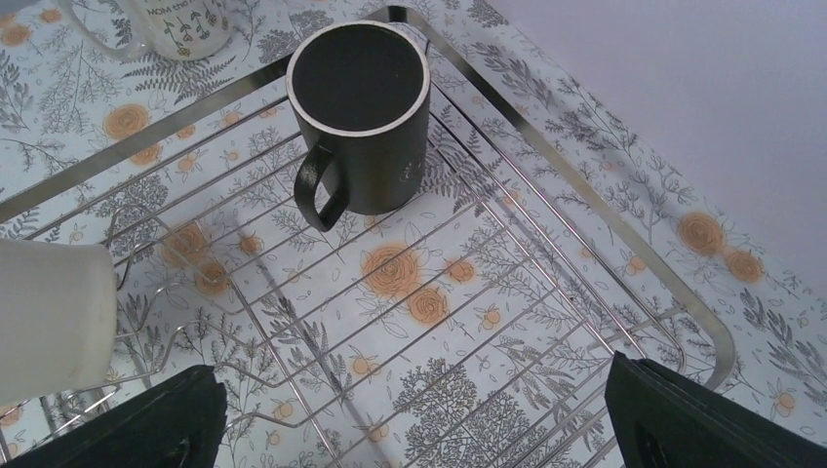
- Is the pointing axis of your fingers within 2.9 centimeters of the black cup at pixel (359, 112)? Write 1 for yes and 0 for no.
- 0
- Tell me the horizontal and vertical moves to align the end effector with the pale cup at pixel (180, 24). Round it. Answer in a sentence.
- In its own frame, the gripper should go toward the pale cup at pixel (180, 24) by 22 centimeters to the left and 8 centimeters up.
- The gripper tips — how far from the cream cup at pixel (49, 312)? Round it. Answer in a sentence.
- The cream cup at pixel (49, 312) sits 22 centimeters from the gripper's fingertips.
